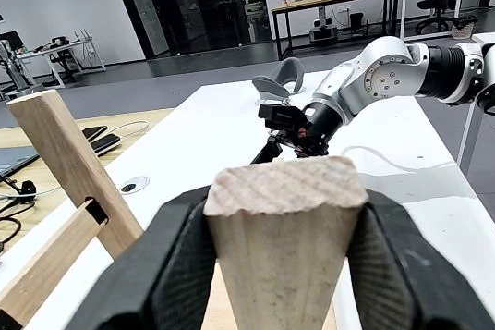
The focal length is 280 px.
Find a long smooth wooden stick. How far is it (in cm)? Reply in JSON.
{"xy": [41, 112], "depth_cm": 15.1}
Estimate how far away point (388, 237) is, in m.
0.062
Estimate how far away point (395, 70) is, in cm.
32.7
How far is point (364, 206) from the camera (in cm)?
7.2
